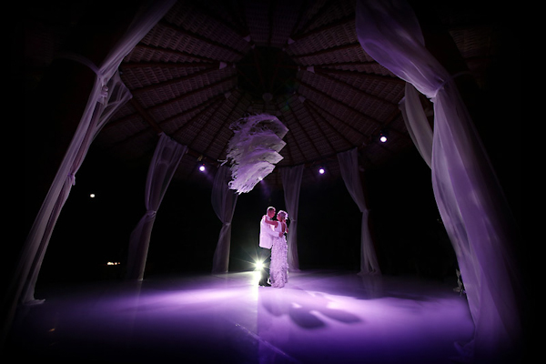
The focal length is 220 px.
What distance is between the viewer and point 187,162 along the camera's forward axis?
6.91 meters

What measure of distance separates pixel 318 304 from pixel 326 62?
13.2ft

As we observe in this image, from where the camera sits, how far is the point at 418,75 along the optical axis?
1.81 meters

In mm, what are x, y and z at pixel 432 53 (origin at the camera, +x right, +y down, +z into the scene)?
(1364, -1100, 1882)

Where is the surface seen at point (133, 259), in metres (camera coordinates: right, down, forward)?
(-2.94, 1.64, 4.64)

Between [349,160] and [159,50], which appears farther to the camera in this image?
[349,160]

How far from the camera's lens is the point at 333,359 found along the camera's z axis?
114 centimetres

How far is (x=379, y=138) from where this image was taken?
5723mm

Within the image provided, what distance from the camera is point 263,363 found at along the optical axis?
3.59 feet

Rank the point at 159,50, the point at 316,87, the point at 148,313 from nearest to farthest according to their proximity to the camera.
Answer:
the point at 148,313, the point at 159,50, the point at 316,87

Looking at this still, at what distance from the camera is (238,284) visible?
412cm

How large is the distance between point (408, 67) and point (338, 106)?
329cm

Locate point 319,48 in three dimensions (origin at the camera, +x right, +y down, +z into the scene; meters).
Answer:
(0.82, -2.34, 3.87)

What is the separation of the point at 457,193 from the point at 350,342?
4.01 feet

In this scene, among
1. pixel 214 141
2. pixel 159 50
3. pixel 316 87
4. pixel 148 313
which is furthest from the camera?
pixel 214 141

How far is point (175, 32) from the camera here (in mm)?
3402

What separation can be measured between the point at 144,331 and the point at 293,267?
16.9 feet

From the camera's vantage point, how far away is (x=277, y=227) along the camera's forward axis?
13.4 ft

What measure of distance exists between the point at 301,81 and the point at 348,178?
2.94m

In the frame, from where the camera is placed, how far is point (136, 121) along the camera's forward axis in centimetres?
511

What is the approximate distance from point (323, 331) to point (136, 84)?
4954mm

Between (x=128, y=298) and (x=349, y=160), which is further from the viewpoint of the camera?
(x=349, y=160)

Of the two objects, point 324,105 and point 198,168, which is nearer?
point 324,105
